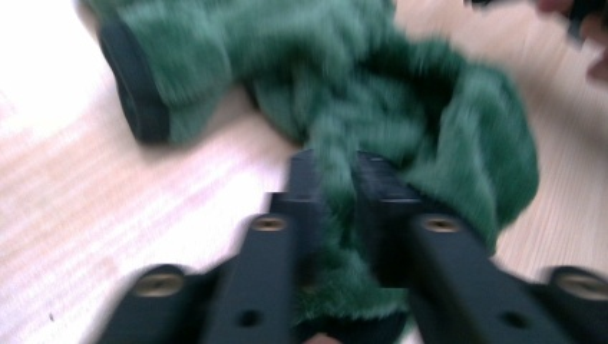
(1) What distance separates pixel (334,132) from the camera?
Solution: 134 millimeters
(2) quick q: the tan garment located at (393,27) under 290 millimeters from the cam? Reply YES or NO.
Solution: No tan garment in view, so I can't say.
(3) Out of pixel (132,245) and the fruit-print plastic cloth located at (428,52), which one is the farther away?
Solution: No fruit-print plastic cloth in view, so I can't say.
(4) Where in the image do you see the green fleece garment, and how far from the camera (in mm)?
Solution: (400,122), 158 millimeters
